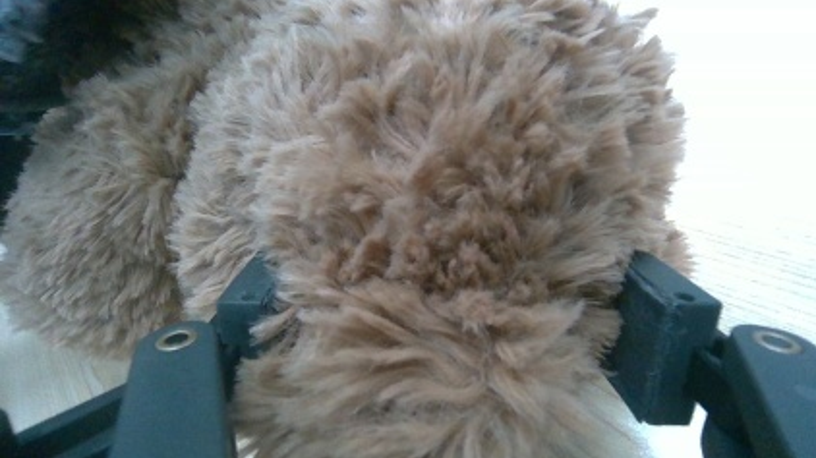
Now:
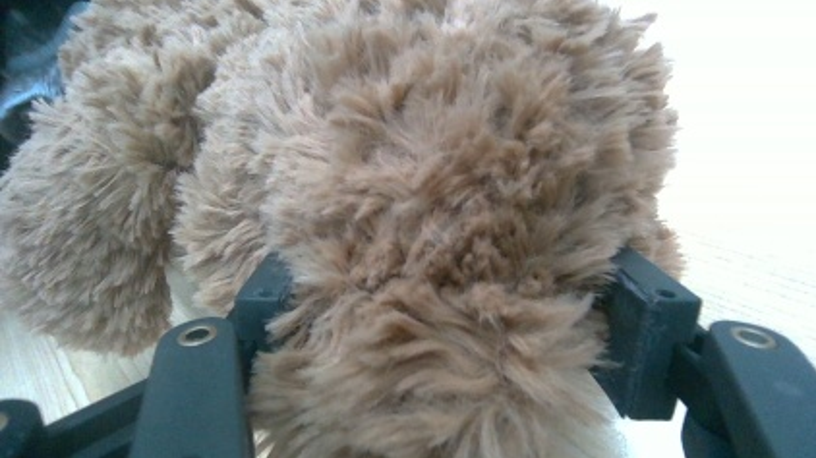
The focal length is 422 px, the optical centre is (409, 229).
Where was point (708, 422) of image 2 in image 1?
[730, 427]
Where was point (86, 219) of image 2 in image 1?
[99, 236]
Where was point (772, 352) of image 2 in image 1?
[797, 357]
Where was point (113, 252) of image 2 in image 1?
[128, 266]
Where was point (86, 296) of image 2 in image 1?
[105, 310]
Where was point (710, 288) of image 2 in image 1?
[729, 290]
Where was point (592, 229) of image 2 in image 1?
[598, 230]
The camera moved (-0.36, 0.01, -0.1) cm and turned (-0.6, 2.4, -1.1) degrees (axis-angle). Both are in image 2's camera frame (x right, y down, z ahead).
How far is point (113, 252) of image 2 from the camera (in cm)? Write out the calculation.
In image 1: (128, 266)
Lens distortion: small
Without the rotation = (128, 266) rotated by (0.6, -2.4, 1.1) degrees = (101, 257)
Parallax in x = 101 − 113 = -12 px
Pixels from centre = 101 − 409 = -308 px
Depth = (focal length × move right − pixels from centre × move ahead) ÷ parallax = (422 × (-0.36) − (-308) × (-0.1)) ÷ (-12) = (-151.92 − 30.8) ÷ (-12) = -182.72 ÷ (-12) = 15.2 cm
